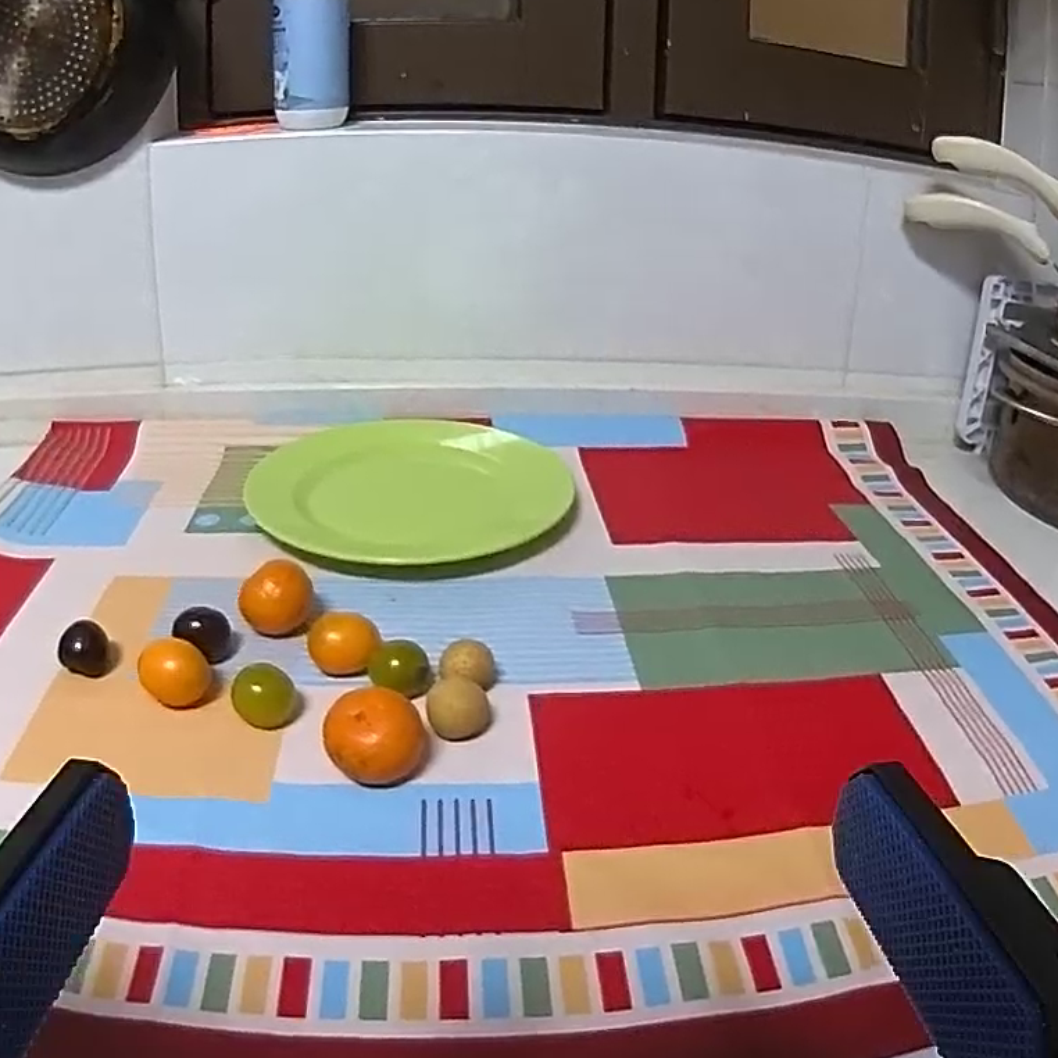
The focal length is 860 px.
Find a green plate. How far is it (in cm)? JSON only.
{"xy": [407, 490], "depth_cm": 58.7}
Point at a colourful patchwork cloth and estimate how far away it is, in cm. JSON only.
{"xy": [721, 765], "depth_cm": 35.5}
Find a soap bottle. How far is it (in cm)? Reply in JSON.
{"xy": [310, 28], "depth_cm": 56.2}
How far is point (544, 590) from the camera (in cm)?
48.5
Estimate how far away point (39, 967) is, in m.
0.076
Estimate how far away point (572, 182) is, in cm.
62.4
